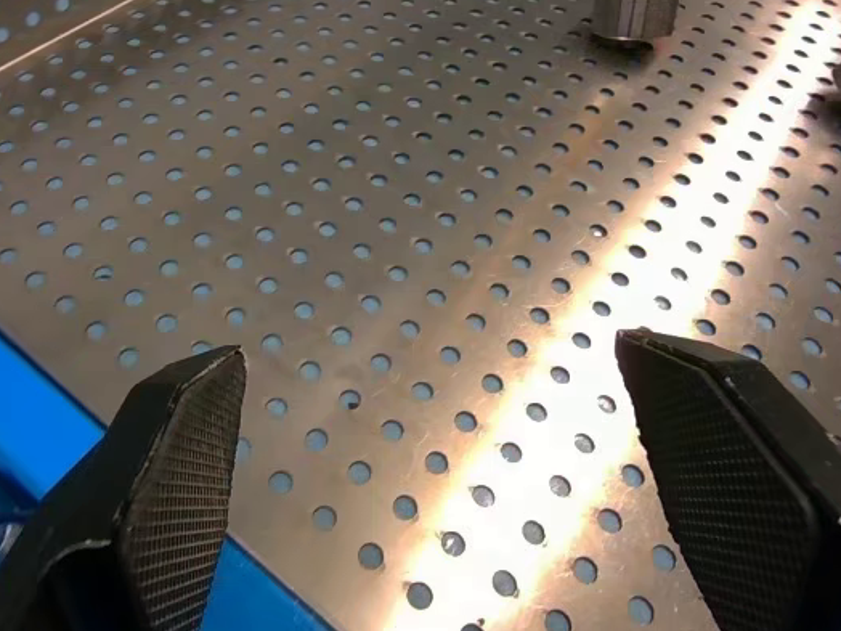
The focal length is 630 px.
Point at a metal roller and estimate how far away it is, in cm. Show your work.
Pixel: (636, 10)
Edges: (594, 2), (677, 14)
Span in pixels = sqrt((677 - 594)**2 + (14 - 2)**2) = 84 px
Actual span ~ 3.7 cm
Distance from the camera = focal length * actual span / span in pixels = 630 * 3.7 / 84 = 27.8 cm
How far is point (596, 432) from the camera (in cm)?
18.4
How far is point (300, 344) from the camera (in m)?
0.196
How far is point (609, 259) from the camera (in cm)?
22.3
